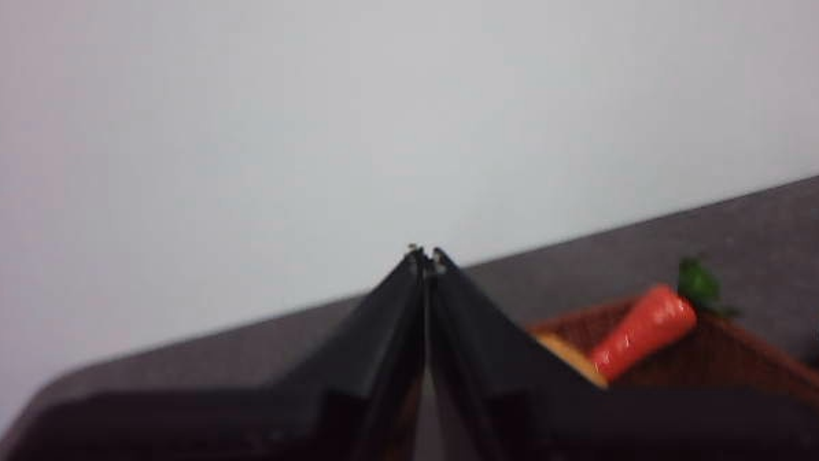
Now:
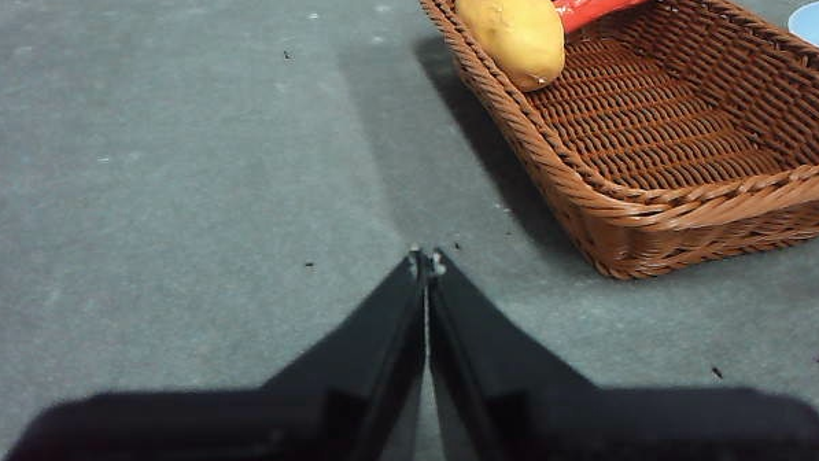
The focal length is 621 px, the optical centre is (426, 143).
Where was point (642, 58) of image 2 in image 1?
hidden
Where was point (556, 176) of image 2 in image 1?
out of view
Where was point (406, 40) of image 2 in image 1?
hidden
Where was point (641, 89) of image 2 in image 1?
hidden
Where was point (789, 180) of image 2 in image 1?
out of view
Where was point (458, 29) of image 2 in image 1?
hidden
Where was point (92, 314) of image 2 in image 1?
out of view
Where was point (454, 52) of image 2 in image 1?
hidden
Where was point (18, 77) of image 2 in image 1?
out of view
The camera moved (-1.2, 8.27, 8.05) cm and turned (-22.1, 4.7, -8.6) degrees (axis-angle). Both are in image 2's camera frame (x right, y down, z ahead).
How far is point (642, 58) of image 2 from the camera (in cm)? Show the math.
Same point in image 1: hidden, so can't triangulate
Depth by eye ≈ 45.9 cm
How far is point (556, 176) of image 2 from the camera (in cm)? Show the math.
Same point in image 1: out of view, so can't triangulate
Depth by eye ≈ 25.7 cm
